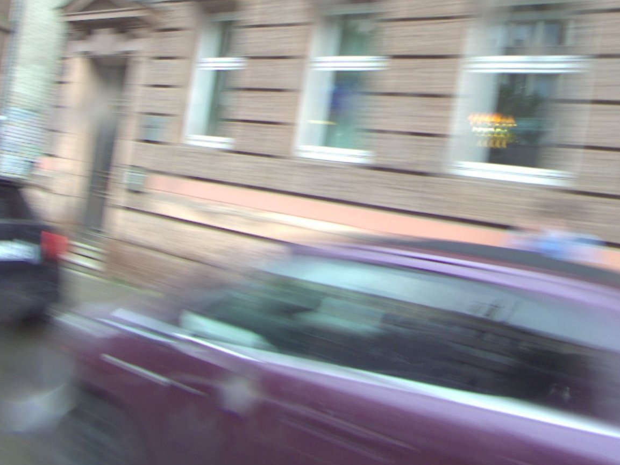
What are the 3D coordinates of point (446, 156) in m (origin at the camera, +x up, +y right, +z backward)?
(0.75, 1.40, -5.33)

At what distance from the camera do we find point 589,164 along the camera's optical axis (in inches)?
178

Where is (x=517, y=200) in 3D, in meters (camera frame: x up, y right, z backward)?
(0.29, 1.96, -4.86)

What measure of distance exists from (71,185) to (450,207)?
652 cm

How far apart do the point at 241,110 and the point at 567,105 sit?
12.8 feet

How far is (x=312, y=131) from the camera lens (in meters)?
6.80

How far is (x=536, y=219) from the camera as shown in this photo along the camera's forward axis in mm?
4744

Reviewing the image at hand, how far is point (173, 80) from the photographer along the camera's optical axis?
7.68 meters

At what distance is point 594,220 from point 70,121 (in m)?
7.89

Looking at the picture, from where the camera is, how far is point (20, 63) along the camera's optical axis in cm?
1174

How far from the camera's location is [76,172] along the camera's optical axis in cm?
909

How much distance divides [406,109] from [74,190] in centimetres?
607

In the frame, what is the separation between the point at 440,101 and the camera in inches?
210

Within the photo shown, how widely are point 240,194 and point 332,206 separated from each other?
4.51 feet

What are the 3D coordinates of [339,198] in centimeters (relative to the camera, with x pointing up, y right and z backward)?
(37, 34, -597)

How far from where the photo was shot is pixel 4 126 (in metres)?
11.7

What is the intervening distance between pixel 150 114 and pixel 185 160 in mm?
1069

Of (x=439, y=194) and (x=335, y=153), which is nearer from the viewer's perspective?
(x=439, y=194)

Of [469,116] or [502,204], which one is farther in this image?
[469,116]

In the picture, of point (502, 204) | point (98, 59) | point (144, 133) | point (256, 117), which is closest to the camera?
point (502, 204)

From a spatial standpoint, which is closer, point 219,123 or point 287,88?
point 287,88

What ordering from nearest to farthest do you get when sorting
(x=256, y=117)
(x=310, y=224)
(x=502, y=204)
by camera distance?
(x=502, y=204)
(x=310, y=224)
(x=256, y=117)

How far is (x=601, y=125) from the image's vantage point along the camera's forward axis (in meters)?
4.47
